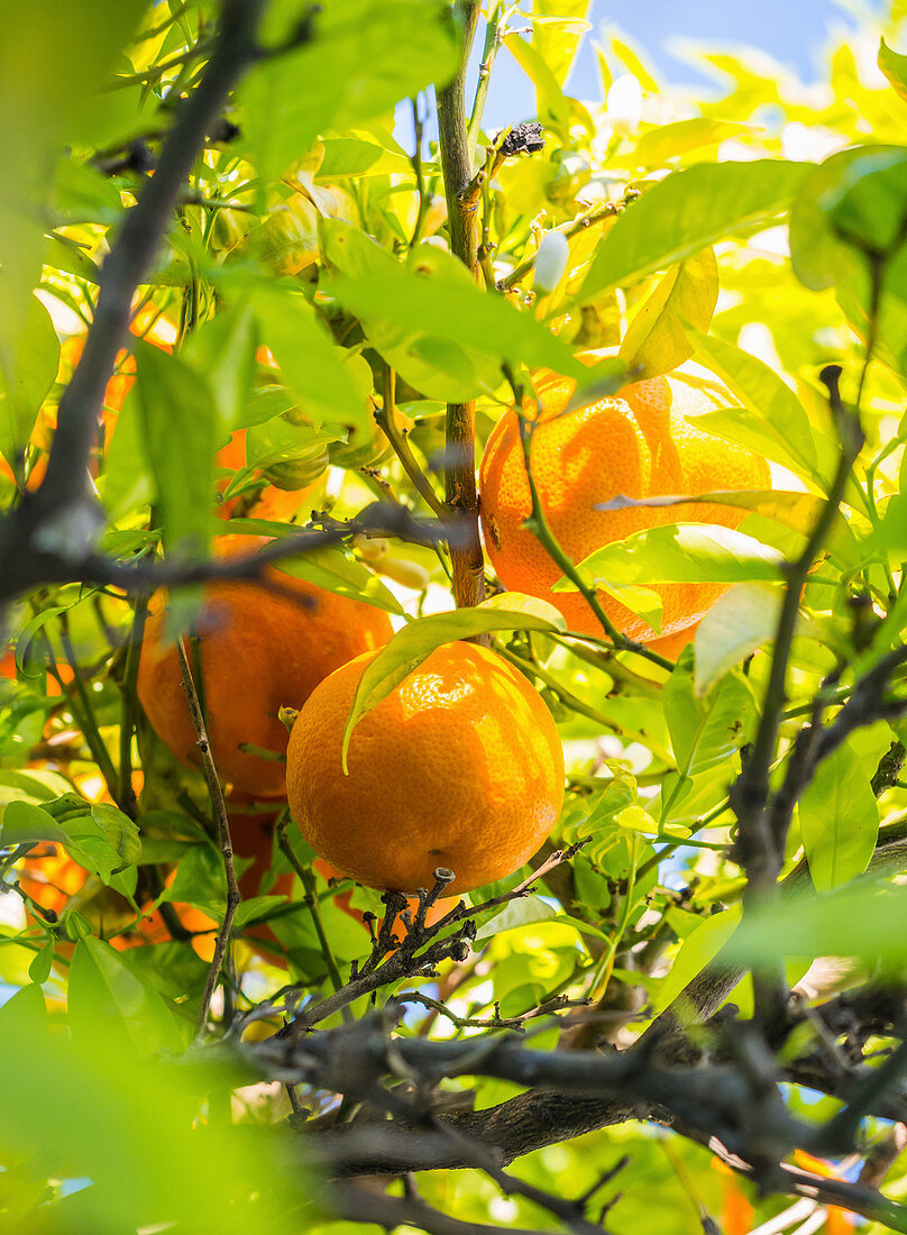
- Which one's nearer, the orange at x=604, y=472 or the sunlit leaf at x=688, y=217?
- the sunlit leaf
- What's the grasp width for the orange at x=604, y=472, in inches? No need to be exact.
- around 3 in
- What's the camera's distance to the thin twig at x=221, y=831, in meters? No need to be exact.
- around 0.43 m
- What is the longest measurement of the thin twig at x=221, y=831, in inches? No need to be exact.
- around 5 in
